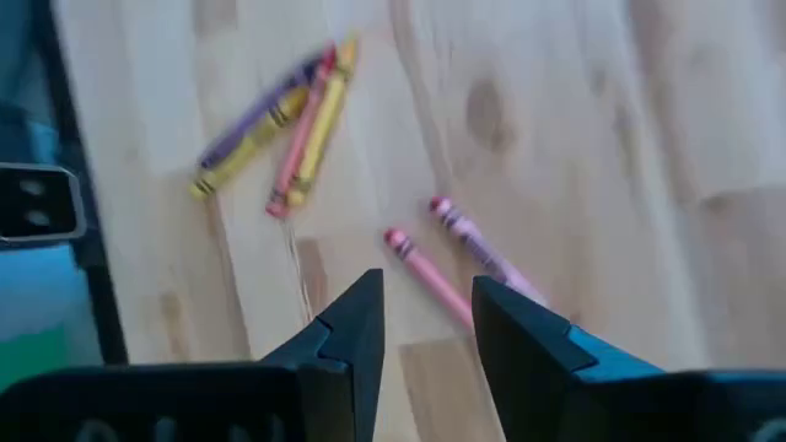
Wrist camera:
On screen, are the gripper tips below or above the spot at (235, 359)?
above
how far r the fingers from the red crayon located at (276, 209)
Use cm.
13.3 cm
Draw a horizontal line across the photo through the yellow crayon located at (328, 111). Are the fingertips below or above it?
below
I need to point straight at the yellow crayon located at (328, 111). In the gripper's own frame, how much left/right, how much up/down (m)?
0.047 m left and 0.037 m up
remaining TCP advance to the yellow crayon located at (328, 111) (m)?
0.113 m
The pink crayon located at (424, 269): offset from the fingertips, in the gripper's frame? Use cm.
0.1 cm right, 3.3 cm down and 7.6 cm forward
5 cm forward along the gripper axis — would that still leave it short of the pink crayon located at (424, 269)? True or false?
true
